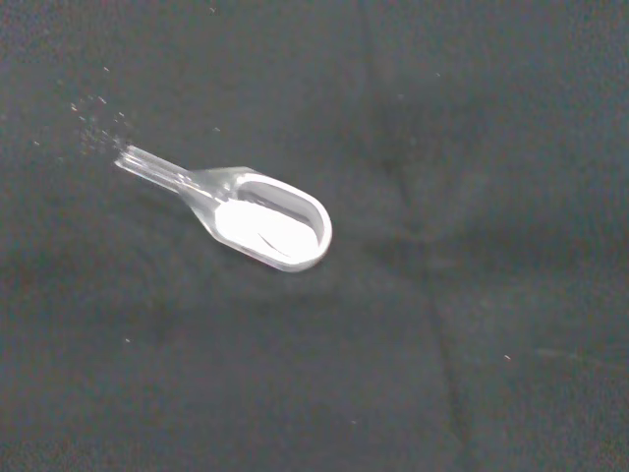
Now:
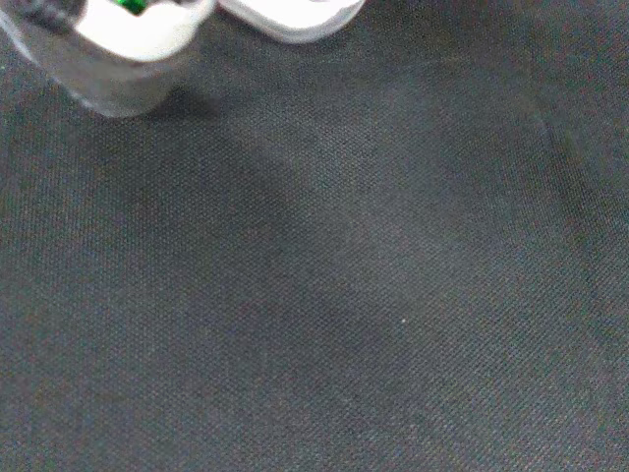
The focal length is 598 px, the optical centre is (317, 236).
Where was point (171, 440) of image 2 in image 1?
out of view
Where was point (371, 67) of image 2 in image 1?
[329, 274]
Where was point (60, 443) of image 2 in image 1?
out of view
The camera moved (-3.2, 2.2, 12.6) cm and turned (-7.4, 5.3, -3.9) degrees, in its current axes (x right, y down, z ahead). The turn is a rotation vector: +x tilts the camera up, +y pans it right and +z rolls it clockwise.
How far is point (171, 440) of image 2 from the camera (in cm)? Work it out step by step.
Same point in image 1: out of view, so can't triangulate
Estimated depth ≈ 10.5 cm
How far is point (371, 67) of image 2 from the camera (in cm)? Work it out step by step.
Same point in image 1: (329, 274)
Lens distortion: small
With the camera's turn undone = (329, 274) rotated by (7.4, -5.3, 3.9) degrees = (274, 196)
Shift in y = 196 - 67 = 129 px
Pixels from centre = 196 - 236 = -40 px
Depth = (focal length * move down - pixels from centre * move ahead) / shift = (598 * 2.2 - (-40) * 12.6) / 129 = (1315.6 - (-504)) / 129 = 1819.6 / 129 = 14.1 cm
